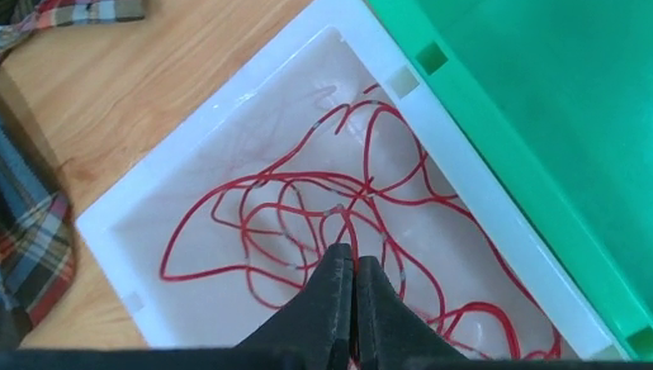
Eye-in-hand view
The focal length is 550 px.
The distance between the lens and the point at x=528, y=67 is 0.206 metres.
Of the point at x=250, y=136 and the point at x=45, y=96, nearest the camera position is the point at x=250, y=136.
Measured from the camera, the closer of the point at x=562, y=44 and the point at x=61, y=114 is the point at x=562, y=44.
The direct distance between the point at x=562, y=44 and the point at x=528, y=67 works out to 0.015 metres.
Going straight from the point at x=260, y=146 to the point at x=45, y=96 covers 0.157 metres.
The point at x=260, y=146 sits 0.197 metres from the camera.
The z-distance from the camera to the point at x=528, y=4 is 0.205 metres.
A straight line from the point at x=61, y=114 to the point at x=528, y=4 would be 0.230 metres long.
